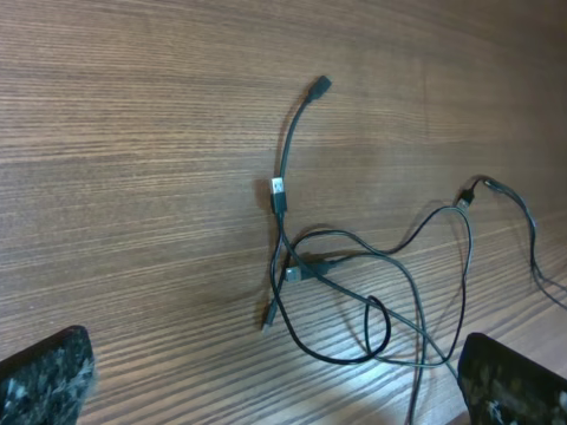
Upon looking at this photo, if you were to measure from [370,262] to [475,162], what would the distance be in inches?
8.88

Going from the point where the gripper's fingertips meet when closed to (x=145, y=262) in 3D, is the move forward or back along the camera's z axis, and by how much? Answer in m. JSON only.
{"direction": "forward", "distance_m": 0.175}

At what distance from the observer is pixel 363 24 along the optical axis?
39.6 cm

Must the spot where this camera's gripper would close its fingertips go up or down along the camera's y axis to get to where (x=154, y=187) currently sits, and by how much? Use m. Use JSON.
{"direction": "up", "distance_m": 0.052}

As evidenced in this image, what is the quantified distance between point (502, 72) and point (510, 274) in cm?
28.5

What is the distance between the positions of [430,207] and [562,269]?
13.57 inches

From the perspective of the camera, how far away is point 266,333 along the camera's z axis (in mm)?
319

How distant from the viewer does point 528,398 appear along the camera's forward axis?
7.1cm

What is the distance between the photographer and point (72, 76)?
250 mm

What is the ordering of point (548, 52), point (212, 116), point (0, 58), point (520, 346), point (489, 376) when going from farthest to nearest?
1. point (548, 52)
2. point (520, 346)
3. point (212, 116)
4. point (0, 58)
5. point (489, 376)

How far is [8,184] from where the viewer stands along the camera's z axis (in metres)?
0.229

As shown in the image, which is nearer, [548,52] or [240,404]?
[240,404]

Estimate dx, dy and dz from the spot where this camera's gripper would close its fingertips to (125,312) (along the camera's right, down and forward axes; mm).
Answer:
(-107, 35, 167)

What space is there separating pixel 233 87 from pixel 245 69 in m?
0.021

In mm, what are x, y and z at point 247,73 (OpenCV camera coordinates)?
(-30, -116, 321)

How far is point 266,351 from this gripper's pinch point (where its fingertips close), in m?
0.238

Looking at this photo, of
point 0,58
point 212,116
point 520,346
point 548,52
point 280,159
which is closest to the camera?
point 0,58

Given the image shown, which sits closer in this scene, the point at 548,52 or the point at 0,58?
the point at 0,58

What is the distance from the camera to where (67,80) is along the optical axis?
24.9cm

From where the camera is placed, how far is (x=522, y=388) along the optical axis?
0.072 meters

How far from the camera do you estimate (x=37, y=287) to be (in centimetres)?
23.5

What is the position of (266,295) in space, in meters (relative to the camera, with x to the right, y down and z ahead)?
(-0.014, 0.070, 0.321)

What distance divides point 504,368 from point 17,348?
0.260 m

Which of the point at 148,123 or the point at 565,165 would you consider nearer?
the point at 148,123

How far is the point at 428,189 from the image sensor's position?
0.440 meters

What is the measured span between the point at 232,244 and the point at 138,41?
165 mm

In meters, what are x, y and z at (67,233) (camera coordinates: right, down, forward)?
(-0.139, 0.013, 0.245)
